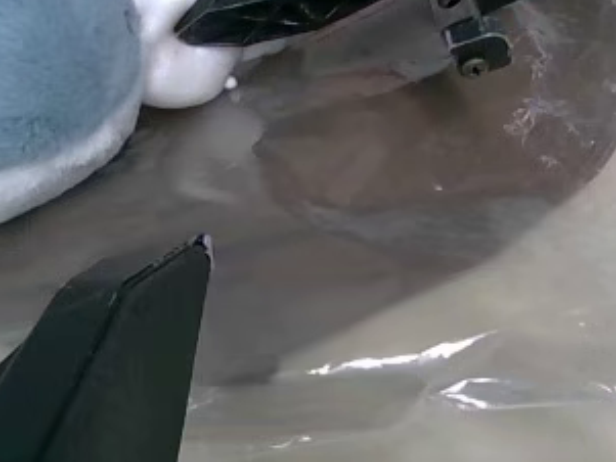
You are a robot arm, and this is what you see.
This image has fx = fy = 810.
point x=477, y=268 depth value (inches) = 8.4
point x=479, y=430 depth value (inches) = 7.3
point x=350, y=162 depth value (inches) = 8.7
point x=314, y=350 depth value (inches) = 7.9
point x=402, y=35 depth value (inches) = 9.5
